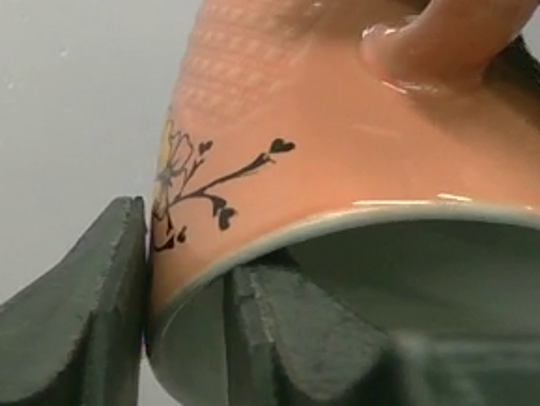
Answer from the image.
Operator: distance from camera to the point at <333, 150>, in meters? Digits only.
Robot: 0.120
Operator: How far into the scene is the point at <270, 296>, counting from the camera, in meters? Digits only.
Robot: 0.101
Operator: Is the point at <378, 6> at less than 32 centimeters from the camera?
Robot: yes
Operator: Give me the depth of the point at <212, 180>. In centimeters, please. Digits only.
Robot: 12.8
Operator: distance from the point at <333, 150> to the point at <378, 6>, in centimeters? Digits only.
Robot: 3.2
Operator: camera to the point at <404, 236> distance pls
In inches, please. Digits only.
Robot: 6.9
